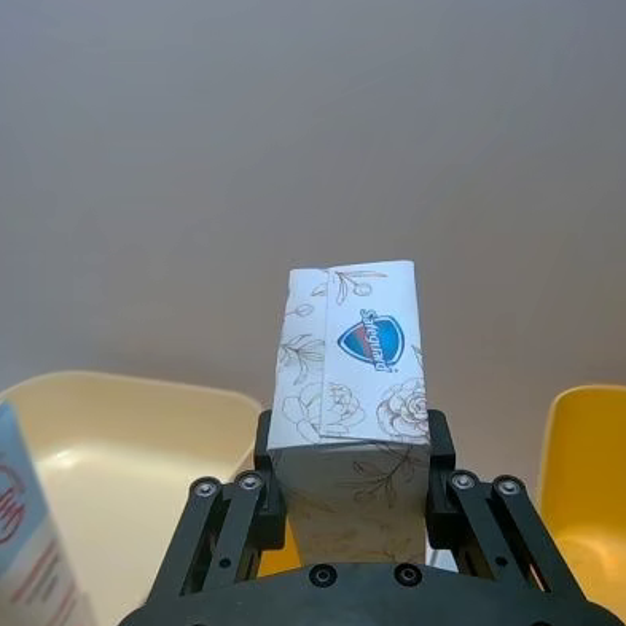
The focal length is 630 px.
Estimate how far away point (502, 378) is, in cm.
43.6
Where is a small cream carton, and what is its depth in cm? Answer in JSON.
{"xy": [349, 424], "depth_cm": 14.2}
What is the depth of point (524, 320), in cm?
41.4
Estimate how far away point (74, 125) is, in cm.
48.1
